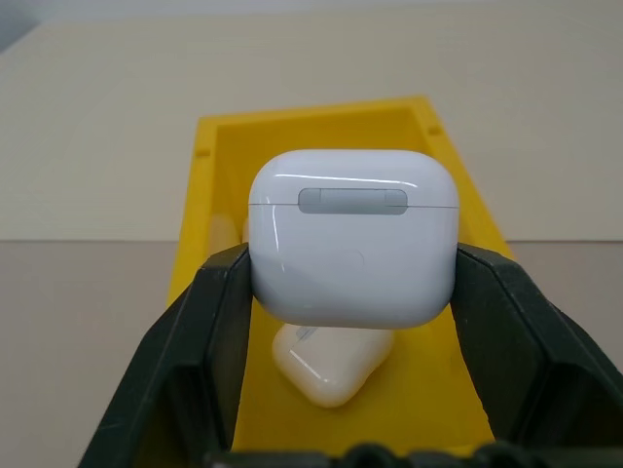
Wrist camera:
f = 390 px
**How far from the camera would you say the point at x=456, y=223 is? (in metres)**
Roughly 0.090 m from the viewpoint.

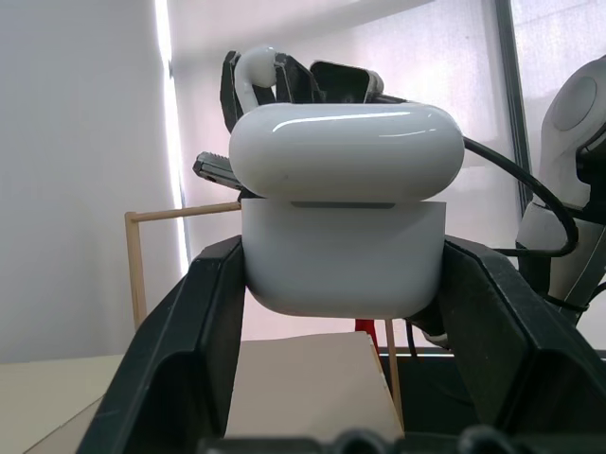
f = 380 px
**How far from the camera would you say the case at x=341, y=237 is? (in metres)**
Roughly 0.087 m from the viewpoint.

